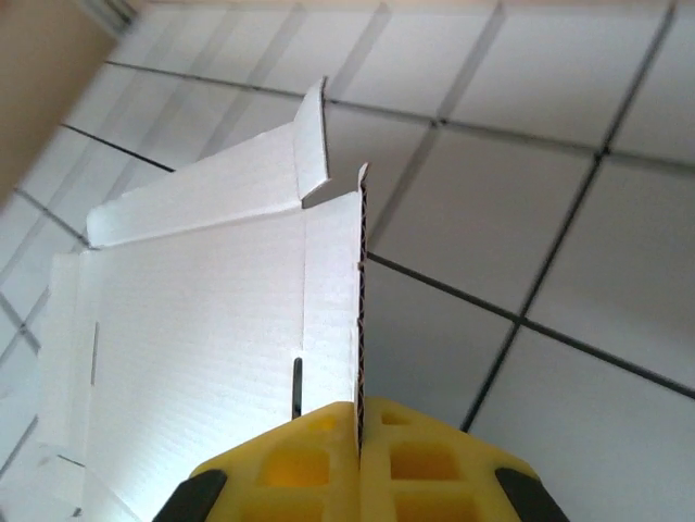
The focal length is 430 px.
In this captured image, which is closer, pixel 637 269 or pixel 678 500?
pixel 678 500

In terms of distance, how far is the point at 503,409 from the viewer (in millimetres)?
200

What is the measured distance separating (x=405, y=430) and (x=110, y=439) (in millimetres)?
213

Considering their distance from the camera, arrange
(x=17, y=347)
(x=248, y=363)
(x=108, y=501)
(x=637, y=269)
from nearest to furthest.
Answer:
(x=248, y=363), (x=637, y=269), (x=108, y=501), (x=17, y=347)

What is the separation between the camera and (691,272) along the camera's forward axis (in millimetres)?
187

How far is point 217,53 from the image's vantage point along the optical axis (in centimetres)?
44.1

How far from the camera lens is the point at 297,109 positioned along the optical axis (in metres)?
0.35

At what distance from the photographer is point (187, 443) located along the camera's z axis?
168 mm

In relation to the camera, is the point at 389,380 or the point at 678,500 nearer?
the point at 678,500

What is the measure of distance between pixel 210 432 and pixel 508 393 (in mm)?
134

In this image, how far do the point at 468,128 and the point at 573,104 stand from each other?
2.33 inches

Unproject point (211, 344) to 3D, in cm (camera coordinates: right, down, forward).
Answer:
(-5.1, 3.0, 16.2)

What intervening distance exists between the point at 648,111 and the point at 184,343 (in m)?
0.26

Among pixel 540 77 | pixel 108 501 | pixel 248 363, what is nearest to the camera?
pixel 248 363

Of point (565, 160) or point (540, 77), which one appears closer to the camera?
point (565, 160)

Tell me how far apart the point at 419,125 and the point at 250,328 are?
0.20m

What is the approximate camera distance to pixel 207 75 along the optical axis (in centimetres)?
43.3

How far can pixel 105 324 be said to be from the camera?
0.800ft

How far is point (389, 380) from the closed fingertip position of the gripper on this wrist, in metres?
0.14

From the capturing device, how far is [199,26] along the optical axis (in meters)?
0.48

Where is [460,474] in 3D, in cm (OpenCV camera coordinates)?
(1.7, 3.0, 6.2)

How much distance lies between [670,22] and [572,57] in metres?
0.05

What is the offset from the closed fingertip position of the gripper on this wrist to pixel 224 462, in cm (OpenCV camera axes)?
(-2.1, -0.4, -2.7)

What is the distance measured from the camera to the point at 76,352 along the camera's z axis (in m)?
0.28

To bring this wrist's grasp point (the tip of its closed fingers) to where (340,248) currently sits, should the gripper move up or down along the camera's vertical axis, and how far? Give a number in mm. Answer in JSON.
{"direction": "up", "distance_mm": 39}

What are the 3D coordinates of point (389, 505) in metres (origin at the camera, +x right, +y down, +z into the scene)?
(0.005, 0.031, 0.055)

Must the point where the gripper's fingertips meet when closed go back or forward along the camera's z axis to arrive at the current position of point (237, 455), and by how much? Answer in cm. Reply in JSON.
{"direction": "back", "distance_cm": 2.5}
